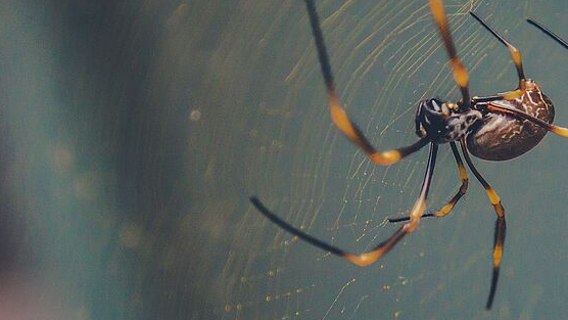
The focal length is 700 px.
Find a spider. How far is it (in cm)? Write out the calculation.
Position in the image: (450, 123)
Endpoints: (296, 236), (563, 40)
Apparent size = sqrt((563 - 296)^2 + (236 - 40)^2) = 331 px
True size ≈ 5.3 cm
Distance from the camera = focal length * true size / apparent size = 700 * 5.3 / 331 = 11.2 cm
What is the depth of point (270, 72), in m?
0.146
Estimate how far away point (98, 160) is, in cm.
15.7
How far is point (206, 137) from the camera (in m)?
0.150
